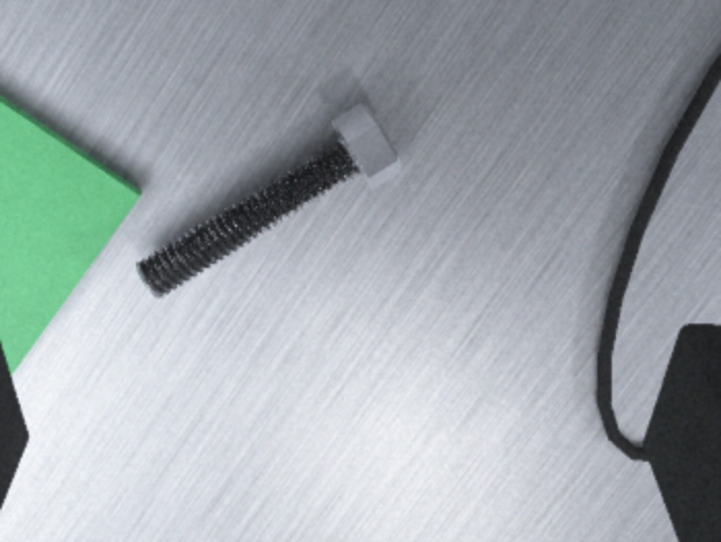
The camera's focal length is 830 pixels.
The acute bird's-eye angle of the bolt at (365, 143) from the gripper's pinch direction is 31°.
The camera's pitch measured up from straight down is 18°.
